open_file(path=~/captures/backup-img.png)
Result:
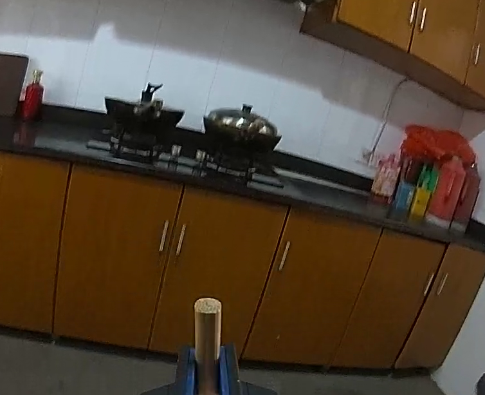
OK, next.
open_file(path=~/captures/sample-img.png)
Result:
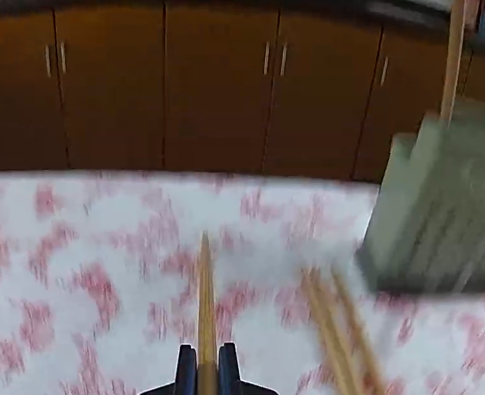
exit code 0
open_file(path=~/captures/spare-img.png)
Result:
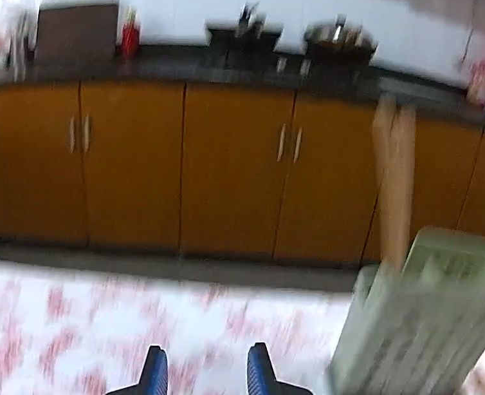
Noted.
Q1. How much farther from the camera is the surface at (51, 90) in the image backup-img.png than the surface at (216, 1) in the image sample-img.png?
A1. 0.41 metres

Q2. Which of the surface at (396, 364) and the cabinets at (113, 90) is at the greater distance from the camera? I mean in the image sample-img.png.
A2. the cabinets at (113, 90)

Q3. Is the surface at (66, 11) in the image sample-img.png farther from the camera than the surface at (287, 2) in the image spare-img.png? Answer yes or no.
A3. no

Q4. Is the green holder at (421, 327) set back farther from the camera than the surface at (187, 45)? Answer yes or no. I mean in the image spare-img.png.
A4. no

